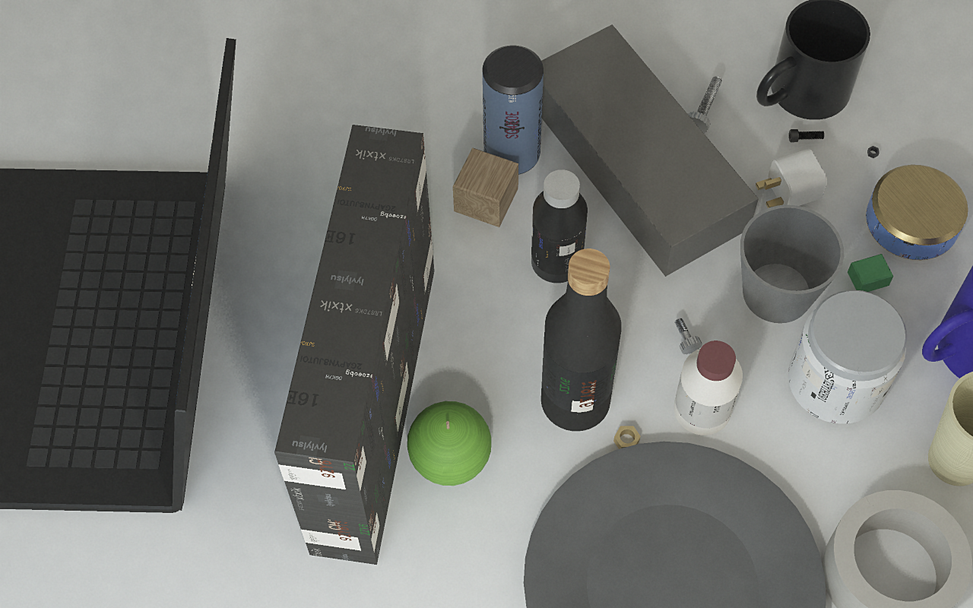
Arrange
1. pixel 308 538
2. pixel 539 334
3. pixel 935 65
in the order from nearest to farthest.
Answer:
pixel 308 538 → pixel 539 334 → pixel 935 65

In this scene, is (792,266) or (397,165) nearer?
(397,165)

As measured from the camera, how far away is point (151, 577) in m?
1.224

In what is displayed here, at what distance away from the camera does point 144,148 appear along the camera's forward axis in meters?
1.424

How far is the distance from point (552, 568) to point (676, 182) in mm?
364

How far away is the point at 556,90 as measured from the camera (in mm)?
1386

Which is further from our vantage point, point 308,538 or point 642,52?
point 642,52

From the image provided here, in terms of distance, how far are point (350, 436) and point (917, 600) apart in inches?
18.22

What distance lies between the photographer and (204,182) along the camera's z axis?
1391 mm

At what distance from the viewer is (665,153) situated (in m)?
1.352

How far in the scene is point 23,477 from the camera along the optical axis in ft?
4.113

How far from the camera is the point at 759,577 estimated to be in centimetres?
121.5

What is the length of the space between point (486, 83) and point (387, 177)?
7.63 inches

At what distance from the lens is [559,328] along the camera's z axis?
115.2cm

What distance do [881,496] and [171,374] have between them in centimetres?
60.2

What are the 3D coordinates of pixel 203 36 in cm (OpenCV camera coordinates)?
(-28.0, -26.5, 148.7)

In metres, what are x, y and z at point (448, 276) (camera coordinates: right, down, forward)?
(-0.034, -0.025, 1.355)
